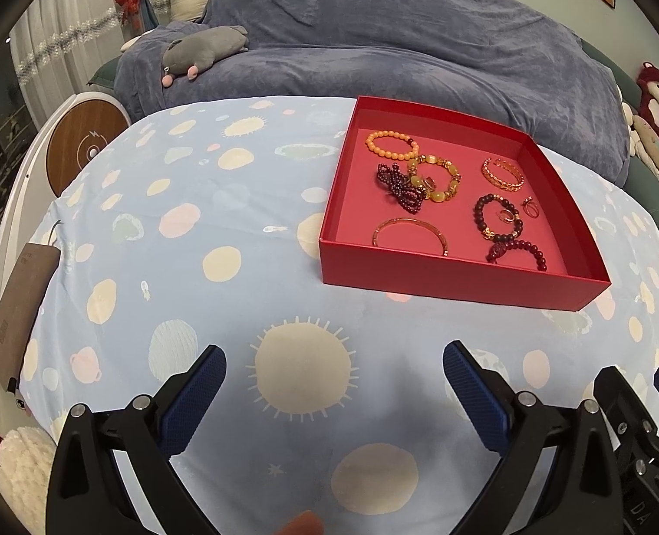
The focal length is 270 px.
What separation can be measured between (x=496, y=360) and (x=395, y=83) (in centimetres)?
80.7

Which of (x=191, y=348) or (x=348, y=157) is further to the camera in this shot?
(x=348, y=157)

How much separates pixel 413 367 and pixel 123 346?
219mm

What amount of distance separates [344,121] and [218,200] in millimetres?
212

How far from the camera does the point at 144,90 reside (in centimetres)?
71.9

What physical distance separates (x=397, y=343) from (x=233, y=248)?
0.484 feet

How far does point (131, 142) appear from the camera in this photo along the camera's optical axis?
36.2cm

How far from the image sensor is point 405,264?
0.155 metres

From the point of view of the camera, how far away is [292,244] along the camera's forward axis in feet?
0.696

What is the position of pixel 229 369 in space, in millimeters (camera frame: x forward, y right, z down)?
(157, -65, 66)

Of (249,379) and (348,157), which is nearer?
(249,379)

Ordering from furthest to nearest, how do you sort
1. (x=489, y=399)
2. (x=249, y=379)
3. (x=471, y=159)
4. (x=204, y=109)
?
(x=204, y=109) → (x=471, y=159) → (x=249, y=379) → (x=489, y=399)

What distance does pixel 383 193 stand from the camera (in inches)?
9.59

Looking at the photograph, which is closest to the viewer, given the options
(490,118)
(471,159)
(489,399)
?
(489,399)

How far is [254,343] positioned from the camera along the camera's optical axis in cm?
16.7

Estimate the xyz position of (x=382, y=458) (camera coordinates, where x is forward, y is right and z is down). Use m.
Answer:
(0.125, 0.031, 0.112)

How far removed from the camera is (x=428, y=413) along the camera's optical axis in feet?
0.456

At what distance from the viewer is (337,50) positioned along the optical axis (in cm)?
79.7

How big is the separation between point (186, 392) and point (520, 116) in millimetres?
1012

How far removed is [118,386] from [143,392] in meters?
0.028

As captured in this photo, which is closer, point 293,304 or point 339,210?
point 293,304

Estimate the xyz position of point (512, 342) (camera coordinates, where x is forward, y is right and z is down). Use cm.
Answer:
(15.9, 13.5, 5.6)

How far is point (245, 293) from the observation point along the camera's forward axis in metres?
0.188
